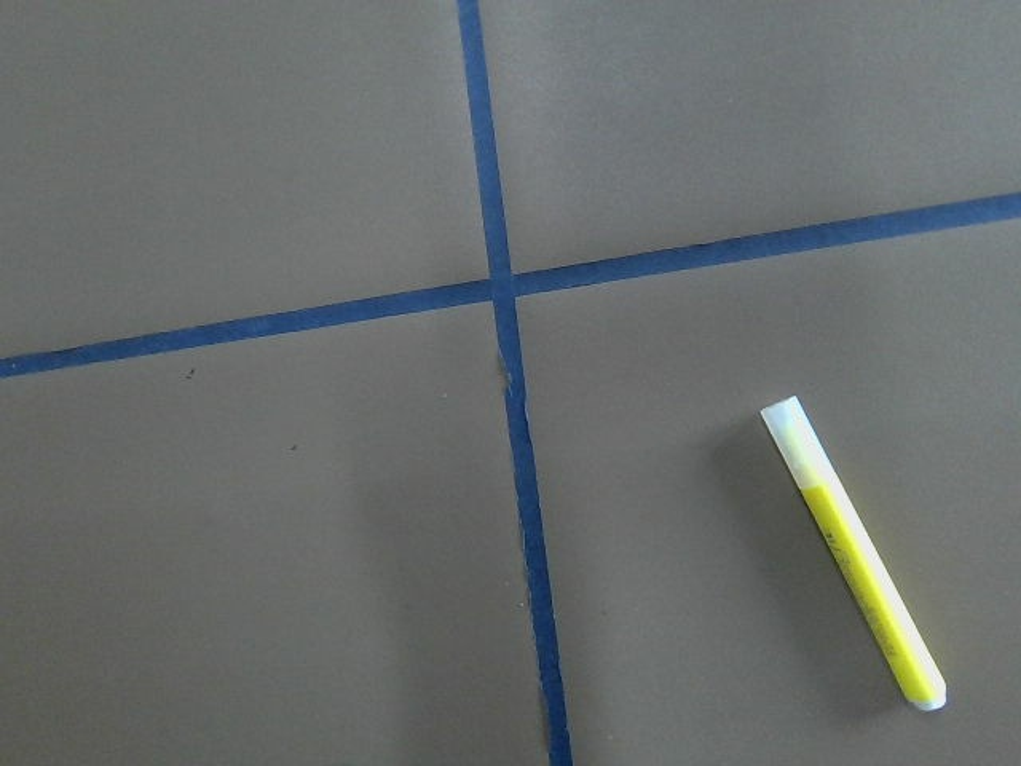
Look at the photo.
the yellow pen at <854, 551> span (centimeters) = 13.3
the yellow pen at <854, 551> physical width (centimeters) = 1.6
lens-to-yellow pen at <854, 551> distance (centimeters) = 29.4
